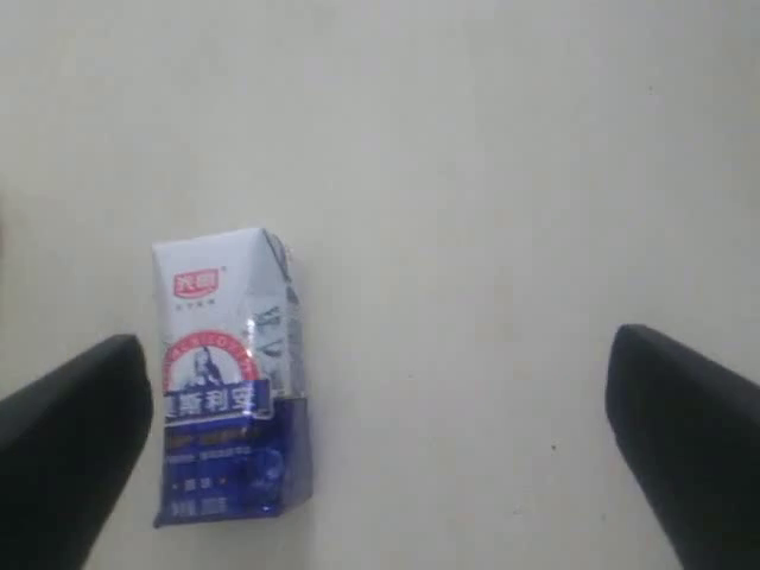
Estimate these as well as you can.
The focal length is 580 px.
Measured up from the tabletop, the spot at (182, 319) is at 0.048 m.
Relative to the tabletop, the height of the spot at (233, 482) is 0.046 m.
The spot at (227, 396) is 0.048 m above the tabletop.
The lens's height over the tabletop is 0.236 m.
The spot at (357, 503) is 0.000 m above the tabletop.
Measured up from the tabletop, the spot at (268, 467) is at 0.041 m.
